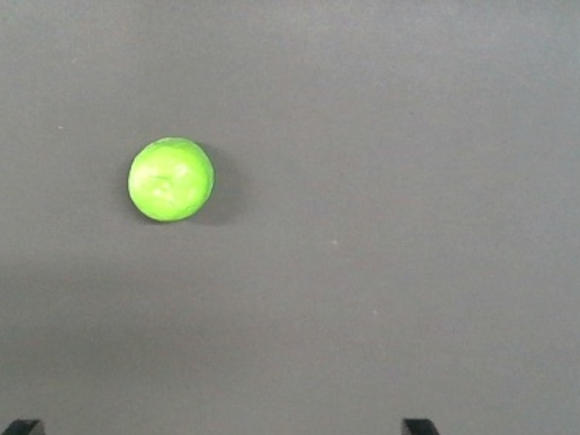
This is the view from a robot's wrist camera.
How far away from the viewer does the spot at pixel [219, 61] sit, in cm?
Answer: 57.4 centimetres
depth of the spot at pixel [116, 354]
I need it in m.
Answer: 0.624 metres
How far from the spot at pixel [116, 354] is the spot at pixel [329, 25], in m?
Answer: 0.394 metres
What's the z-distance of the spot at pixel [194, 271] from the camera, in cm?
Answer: 61.2 centimetres
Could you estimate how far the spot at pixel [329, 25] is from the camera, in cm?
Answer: 57.4 centimetres
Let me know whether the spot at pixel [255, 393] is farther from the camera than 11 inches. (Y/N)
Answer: Y
